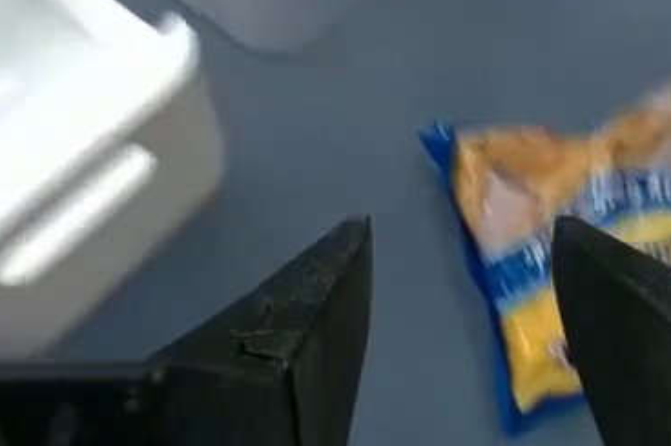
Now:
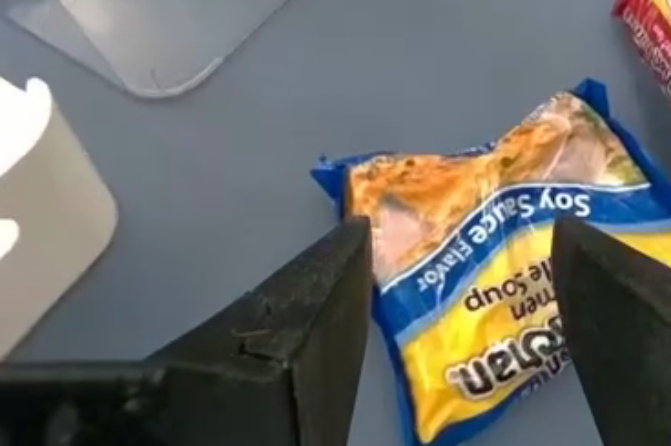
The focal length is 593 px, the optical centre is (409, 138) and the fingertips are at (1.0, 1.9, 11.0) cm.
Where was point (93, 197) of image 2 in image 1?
[212, 138]
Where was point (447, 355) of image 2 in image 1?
[549, 326]
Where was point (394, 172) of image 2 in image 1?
[505, 145]
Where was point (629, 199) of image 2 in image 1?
out of view
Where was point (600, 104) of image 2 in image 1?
out of view
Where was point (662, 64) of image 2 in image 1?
out of view
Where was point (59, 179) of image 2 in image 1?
[187, 118]
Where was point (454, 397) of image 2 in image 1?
[554, 369]
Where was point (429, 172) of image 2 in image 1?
[539, 148]
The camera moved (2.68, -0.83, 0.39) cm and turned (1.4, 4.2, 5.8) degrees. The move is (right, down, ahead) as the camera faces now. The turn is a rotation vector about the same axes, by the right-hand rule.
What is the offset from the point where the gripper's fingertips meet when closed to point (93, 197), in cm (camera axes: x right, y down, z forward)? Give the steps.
In image 1: (212, 138)
Lens distortion: small
Without the rotation = (212, 138) rotated by (-1.4, -4.2, -5.8) degrees = (164, 175)
Parallax in x = 164 - 93 = 71 px
Pixels from centre = 164 - 409 = -245 px
Depth = (focal length · move right - pixels from centre · move ahead) / parallax = (593 · 2.68 - (-245) · 0.39) / 71 = (1589.24 - (-95.55)) / 71 = 1684.79 / 71 = 23.7 cm
Right of the camera = (x - centre x) · depth / focal length = (93 - 409) · 23.7 / 593 = -12.6 cm
Down from the camera = (y - centre y) · depth / focal length = (197 - 138) · 23.7 / 593 = 2.4 cm
Offset = (right, down, depth) - fingertips = (-12.6, 2.4, 23.7) - (1.0, 1.9, 11.0) = (-13.6, 0.5, 12.7) cm
Between the fingers? no
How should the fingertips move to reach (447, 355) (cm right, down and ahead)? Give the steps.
In image 1: (549, 326)
Lens distortion: small
Without the rotation = (549, 326) rotated by (-1.4, -4.2, -5.8) degrees = (524, 326)
Parallax in x = 524 - 447 = 77 px
Pixels from centre = 524 - 409 = 115 px
Depth = (focal length · move right - pixels from centre · move ahead) / parallax = (593 · 2.68 - 115 · 0.39) / 77 = (1589.24 - 44.85) / 77 = 1544.39 / 77 = 20.1 cm
Right of the camera = (x - centre x) · depth / focal length = (447 - 409) · 20.1 / 593 = 1.3 cm
Down from the camera = (y - centre y) · depth / focal length = (355 - 138) · 20.1 / 593 = 7.4 cm
Offset = (right, down, depth) - fingertips = (1.3, 7.4, 20.1) - (1.0, 1.9, 11.0) = (0.3, 5.5, 9.1) cm
Between the fingers? no
